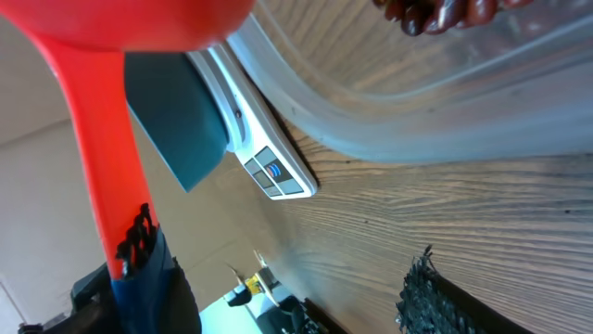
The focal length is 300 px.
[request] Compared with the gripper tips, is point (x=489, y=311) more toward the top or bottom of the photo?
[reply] Bottom
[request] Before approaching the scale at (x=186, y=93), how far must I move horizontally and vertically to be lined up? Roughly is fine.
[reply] Left 9 centimetres, up 2 centimetres
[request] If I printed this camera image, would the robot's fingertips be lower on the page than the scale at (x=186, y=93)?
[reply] Yes
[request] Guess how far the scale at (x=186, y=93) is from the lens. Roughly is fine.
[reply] 26 centimetres
